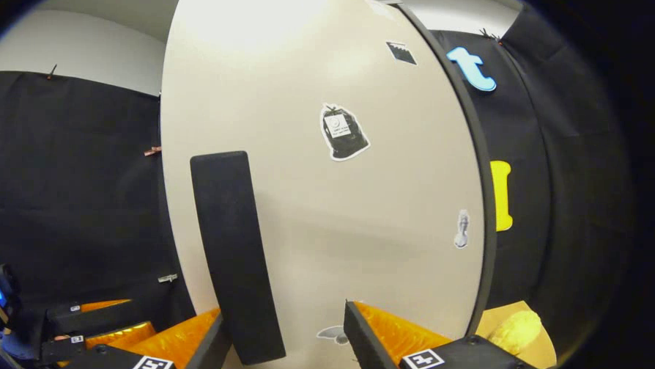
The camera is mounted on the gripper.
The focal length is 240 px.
which one is more distant pixel <305, 157> or pixel <105, 213>
Pixel <105, 213>.
For pixel <191, 314> and pixel <153, 302>, which is farther from the camera?
Pixel <191, 314>.
Pixel <114, 117> is how far from the camera?
Approximately 702 mm.
How far away from the viewer does pixel <105, 202> sit?
Approximately 613 mm.
Could you estimate how far pixel <131, 253> is from the camera?
Approximately 649 mm.
How far are pixel <105, 202> and pixel <153, 302> from each other?
Approximately 517 mm.
distance from pixel <305, 157> to pixel <105, 213>?
Approximately 960 mm.
